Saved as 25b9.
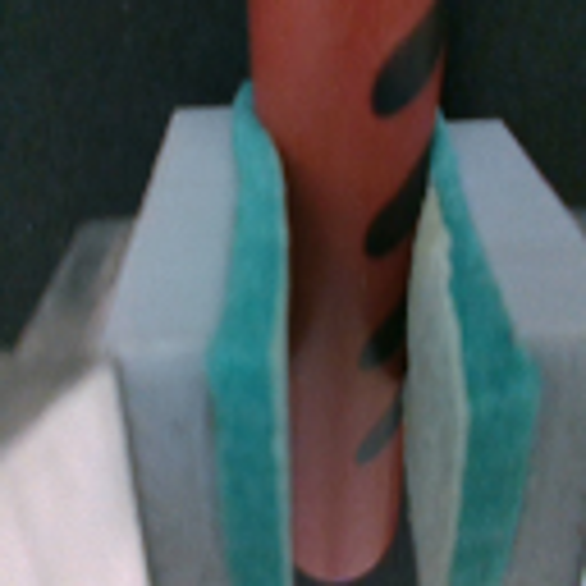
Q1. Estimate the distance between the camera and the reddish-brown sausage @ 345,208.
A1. About 6.3 cm.

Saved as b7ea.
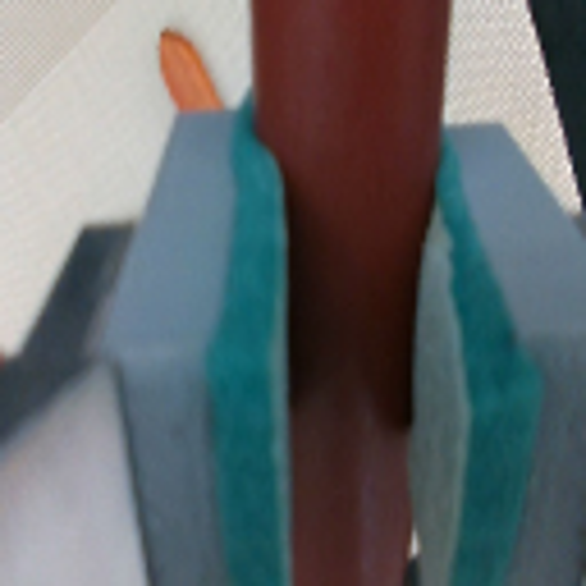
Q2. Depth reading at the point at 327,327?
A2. About 7.8 cm.

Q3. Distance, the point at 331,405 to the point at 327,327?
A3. About 1.0 cm.

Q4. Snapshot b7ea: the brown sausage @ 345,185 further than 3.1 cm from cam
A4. Yep.

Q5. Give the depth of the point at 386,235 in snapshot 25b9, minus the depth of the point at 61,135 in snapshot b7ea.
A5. -22.5 cm.

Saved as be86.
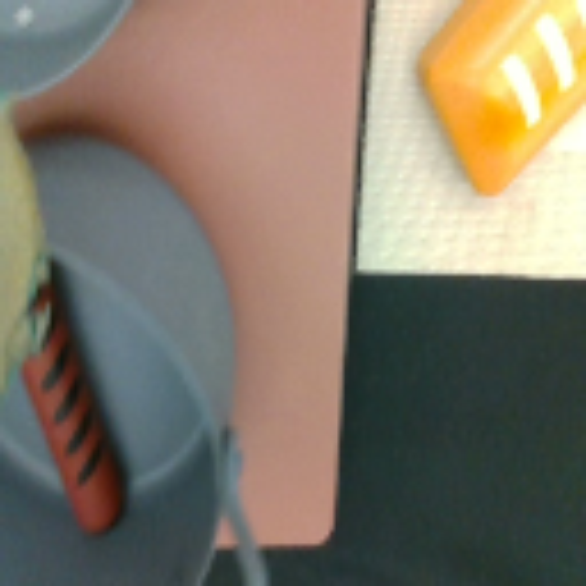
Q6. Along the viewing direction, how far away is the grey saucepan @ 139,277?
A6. About 15.1 cm.

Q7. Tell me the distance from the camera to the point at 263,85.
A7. About 17.5 cm.

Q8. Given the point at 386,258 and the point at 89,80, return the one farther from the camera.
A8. The point at 386,258.

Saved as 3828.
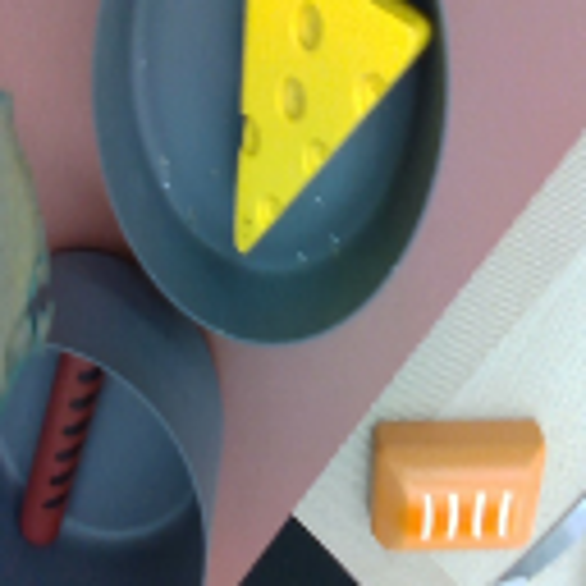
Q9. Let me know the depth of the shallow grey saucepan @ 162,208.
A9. About 22.3 cm.

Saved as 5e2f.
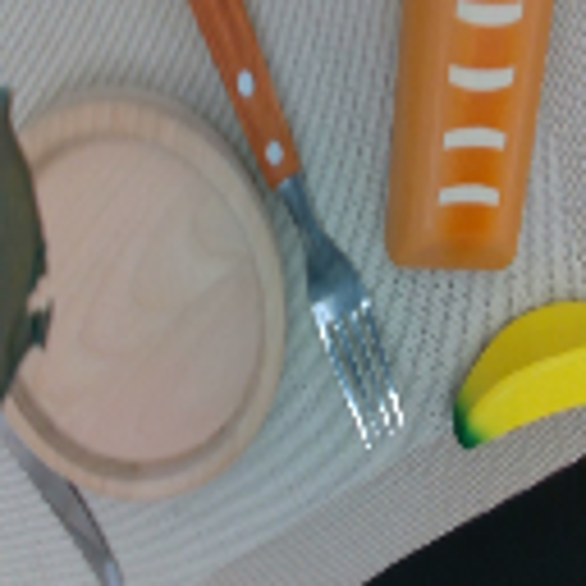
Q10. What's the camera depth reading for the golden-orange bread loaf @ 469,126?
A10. About 18.9 cm.

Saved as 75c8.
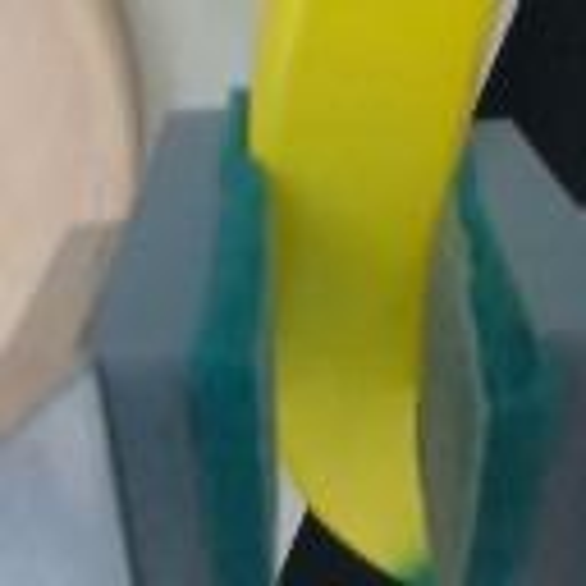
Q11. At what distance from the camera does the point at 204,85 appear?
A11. About 15.3 cm.

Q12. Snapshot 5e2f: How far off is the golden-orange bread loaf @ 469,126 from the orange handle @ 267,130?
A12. About 7.1 cm.

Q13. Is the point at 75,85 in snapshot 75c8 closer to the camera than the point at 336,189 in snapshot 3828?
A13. Yep.

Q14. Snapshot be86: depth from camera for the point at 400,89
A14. About 21.9 cm.

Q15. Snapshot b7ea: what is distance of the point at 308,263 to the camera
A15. About 7.5 cm.

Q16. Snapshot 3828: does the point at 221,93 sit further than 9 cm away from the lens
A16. Yep.

